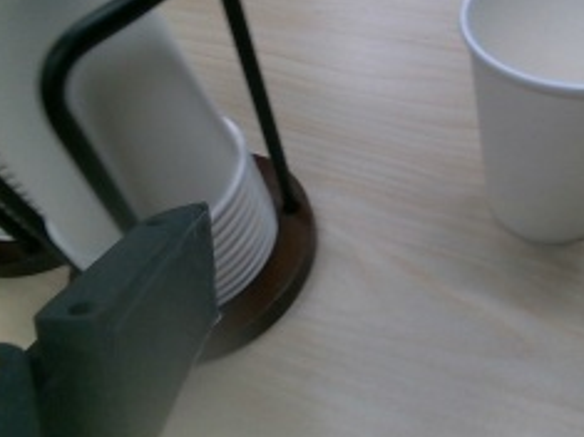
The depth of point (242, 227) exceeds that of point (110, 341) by 14.1 centimetres.
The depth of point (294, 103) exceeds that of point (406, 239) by 7.6 centimetres.
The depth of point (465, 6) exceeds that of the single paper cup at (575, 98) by 2.9 centimetres.
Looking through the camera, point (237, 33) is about 17.6 centimetres away.
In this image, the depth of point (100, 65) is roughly 15.0 centimetres.
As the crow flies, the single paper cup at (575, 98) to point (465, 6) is 5.2 centimetres.
